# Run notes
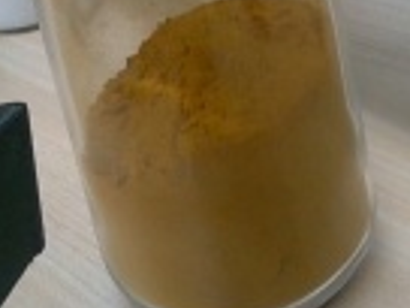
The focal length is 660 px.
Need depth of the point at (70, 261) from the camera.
21.0 cm

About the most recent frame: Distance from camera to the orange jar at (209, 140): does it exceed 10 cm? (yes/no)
Yes

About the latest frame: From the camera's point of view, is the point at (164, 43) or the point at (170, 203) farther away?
The point at (170, 203)

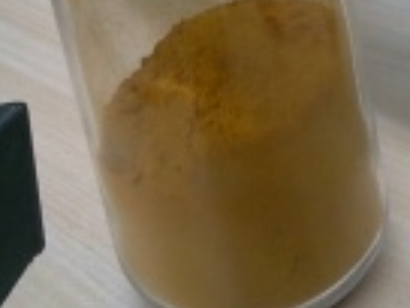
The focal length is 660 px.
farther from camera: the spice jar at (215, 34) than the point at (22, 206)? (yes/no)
Yes

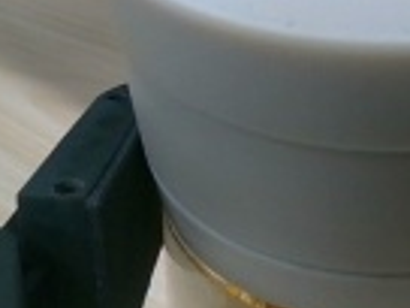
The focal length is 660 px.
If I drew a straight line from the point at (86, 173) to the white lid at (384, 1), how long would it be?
4.1 cm

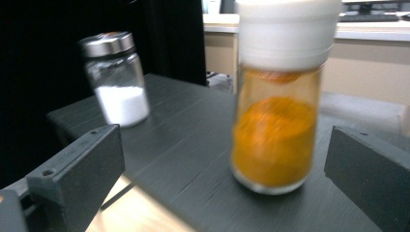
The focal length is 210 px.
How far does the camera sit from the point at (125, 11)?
85.8 cm

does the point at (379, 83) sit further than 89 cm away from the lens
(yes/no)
Yes

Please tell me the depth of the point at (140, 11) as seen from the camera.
92.0 cm

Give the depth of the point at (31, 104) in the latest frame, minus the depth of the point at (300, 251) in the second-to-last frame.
56.3 cm

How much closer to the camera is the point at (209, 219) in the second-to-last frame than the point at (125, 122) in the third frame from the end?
6.9 cm

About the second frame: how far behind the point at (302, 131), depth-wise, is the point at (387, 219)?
5.4 cm

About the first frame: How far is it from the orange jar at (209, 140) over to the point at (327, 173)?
3.1 cm

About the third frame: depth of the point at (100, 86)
34.5 cm

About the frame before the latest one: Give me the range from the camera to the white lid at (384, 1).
5.5 cm

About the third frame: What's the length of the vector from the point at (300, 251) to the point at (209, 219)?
1.1 cm

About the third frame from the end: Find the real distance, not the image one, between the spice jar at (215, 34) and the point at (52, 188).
12.9 cm

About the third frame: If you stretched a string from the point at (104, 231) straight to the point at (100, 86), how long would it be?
27.5 cm

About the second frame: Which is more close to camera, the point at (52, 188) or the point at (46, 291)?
The point at (46, 291)

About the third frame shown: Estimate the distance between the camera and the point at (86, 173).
7.9 cm

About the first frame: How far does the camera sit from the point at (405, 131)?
22.3 cm

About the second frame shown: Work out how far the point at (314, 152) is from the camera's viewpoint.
14.7 cm

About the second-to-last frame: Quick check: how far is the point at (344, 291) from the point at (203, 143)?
2.2 cm

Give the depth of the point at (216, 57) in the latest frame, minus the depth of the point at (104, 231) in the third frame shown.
170.8 cm

